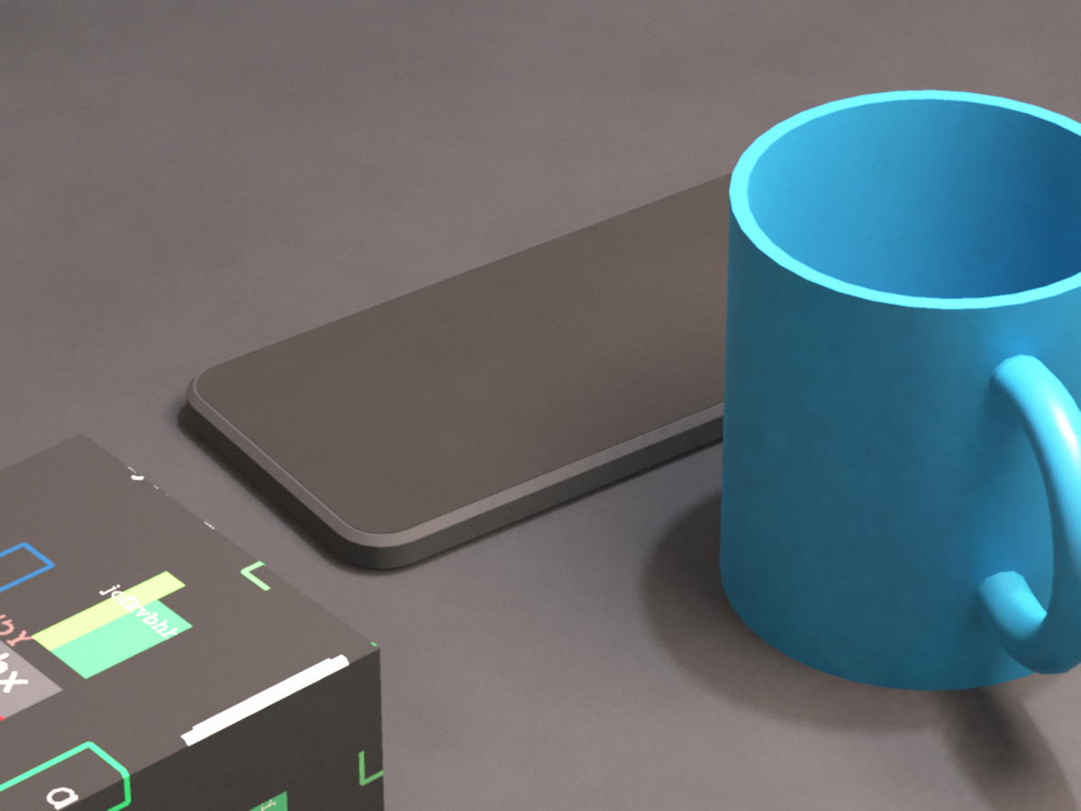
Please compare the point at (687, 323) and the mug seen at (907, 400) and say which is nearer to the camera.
The mug seen at (907, 400)

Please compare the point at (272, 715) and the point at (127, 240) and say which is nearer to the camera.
The point at (272, 715)

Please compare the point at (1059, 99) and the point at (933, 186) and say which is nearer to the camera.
The point at (933, 186)

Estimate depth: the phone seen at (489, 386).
88.4 centimeters

